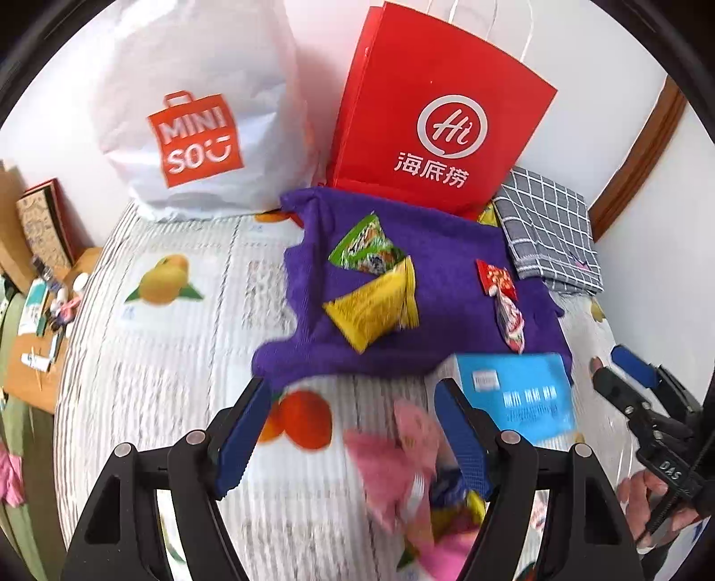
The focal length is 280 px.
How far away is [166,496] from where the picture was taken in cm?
13.9

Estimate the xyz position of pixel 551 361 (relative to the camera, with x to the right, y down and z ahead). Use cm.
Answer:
(20.4, 5.2, 22.4)

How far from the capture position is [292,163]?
0.264 m

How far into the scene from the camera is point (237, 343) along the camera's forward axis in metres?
0.222

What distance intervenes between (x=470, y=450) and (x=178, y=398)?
0.212 metres

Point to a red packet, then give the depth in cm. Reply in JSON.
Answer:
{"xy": [496, 277], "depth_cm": 31.7}

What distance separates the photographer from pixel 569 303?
0.391 m

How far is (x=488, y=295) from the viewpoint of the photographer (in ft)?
1.061

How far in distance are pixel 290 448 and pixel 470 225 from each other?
35.2cm

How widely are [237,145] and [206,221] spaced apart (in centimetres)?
11.2

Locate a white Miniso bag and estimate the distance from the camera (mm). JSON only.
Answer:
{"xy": [192, 112], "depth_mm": 166}

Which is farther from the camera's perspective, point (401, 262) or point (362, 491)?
point (401, 262)

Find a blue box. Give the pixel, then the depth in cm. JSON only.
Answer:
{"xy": [519, 393], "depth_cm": 19.3}

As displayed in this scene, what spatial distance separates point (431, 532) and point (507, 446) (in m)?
0.121

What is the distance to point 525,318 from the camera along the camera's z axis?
32.7 cm

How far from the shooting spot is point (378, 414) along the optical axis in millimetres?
221

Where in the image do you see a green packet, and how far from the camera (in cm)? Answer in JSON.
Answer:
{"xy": [367, 246], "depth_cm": 26.4}

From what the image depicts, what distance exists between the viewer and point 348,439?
199 mm

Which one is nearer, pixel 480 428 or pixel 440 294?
pixel 480 428

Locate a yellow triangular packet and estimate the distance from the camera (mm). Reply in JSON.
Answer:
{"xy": [376, 309], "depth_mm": 218}

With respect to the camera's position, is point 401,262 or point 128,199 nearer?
point 401,262

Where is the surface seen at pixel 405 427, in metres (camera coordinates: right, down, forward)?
(0.035, 0.076, 0.164)

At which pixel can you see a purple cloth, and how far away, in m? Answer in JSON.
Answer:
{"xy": [429, 286], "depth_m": 0.305}
